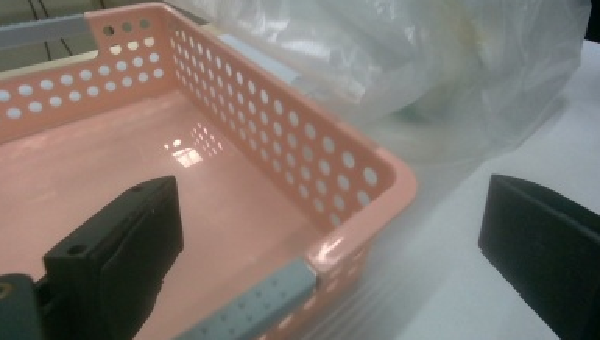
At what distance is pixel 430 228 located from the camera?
23.1 centimetres

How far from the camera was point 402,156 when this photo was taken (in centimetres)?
28.1

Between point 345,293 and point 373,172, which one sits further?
point 345,293

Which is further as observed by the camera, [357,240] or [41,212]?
[41,212]

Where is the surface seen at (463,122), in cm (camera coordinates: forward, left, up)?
(31.7, -15.3, 4.5)

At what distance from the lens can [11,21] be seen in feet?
3.64

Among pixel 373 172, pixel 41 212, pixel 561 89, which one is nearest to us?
pixel 373 172

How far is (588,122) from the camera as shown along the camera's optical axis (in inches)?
12.73

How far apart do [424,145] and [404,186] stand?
6.55 inches

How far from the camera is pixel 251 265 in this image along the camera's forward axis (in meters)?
0.21

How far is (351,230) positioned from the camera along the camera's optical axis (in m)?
0.12

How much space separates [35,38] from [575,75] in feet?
1.79

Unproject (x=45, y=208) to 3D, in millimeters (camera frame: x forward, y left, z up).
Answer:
(232, 176, -27)

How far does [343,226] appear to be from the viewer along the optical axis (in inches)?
4.90

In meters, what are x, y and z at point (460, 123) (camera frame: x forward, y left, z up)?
(0.315, -0.149, 0.043)

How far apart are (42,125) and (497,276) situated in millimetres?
369

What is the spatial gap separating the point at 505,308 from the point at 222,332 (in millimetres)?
175

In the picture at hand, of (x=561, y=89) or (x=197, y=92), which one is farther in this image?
(x=561, y=89)

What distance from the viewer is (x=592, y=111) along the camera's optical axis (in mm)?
337

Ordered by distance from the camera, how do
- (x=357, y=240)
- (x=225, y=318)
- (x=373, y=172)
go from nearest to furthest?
(x=225, y=318) → (x=357, y=240) → (x=373, y=172)

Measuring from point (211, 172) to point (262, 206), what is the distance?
0.176 feet

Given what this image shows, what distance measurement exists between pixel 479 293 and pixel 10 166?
1.128 ft

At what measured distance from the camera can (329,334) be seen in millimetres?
179
